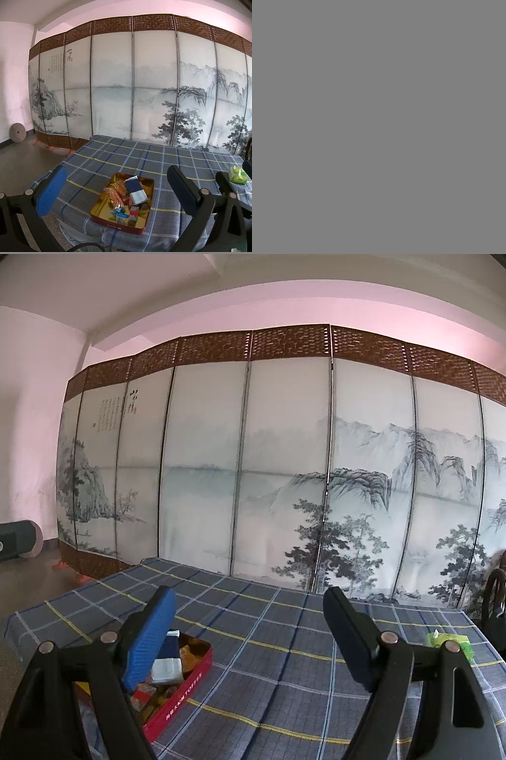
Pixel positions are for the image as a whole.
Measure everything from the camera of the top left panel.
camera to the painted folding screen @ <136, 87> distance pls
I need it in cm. 125.4
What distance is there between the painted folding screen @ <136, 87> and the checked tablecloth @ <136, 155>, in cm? 80.4
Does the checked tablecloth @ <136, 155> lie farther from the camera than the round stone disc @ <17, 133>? no
